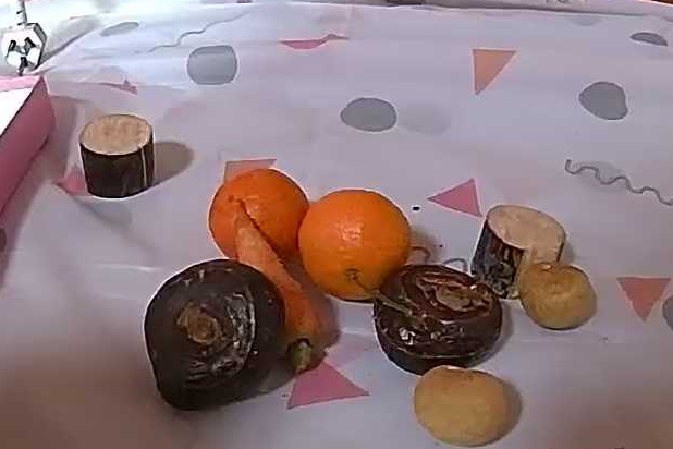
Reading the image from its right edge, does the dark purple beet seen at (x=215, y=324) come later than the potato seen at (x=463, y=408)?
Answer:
Yes
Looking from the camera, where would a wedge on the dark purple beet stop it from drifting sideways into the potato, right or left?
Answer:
Right
